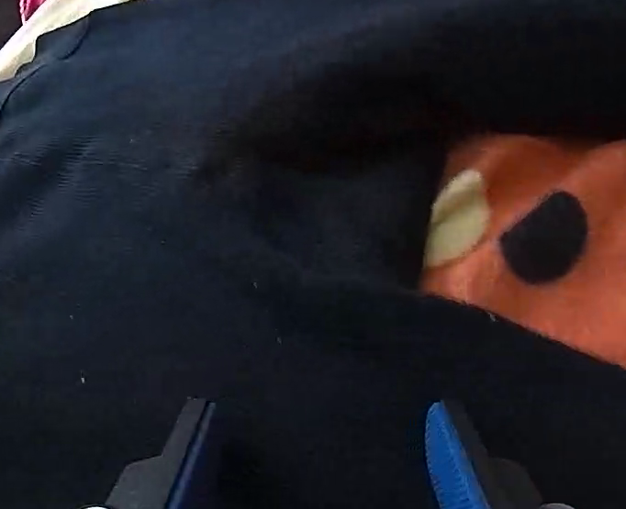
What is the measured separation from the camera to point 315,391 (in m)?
0.131

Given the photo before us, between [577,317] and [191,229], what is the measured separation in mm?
114

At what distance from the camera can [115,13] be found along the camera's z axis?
29.7cm

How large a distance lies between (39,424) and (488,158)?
0.516 ft

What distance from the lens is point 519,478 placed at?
0.086 metres

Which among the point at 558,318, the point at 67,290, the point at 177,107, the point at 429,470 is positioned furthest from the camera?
the point at 177,107

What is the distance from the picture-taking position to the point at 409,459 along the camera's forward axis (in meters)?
0.117

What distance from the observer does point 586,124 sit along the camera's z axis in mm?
165

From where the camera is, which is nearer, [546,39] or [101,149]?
[546,39]

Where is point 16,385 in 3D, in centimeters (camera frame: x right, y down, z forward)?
(-8.8, 3.8, 14.7)

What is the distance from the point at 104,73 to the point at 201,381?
178mm

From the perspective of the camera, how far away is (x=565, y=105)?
0.162 meters

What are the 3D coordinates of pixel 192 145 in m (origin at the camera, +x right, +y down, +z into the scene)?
(-0.041, -0.037, 0.185)

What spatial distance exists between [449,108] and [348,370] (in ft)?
0.304

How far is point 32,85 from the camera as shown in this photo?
260 mm

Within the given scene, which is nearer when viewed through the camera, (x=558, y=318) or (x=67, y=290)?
(x=558, y=318)

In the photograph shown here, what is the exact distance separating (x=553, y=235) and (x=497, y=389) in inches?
2.12

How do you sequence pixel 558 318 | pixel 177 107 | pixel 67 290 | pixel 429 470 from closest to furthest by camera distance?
pixel 429 470 → pixel 558 318 → pixel 67 290 → pixel 177 107

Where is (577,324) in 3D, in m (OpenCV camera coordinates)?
(0.071, 0.018, 0.138)

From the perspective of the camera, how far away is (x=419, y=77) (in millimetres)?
170

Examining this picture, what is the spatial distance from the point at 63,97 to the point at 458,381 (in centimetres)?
22.0

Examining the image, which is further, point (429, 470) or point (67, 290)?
point (67, 290)

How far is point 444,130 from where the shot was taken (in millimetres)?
180
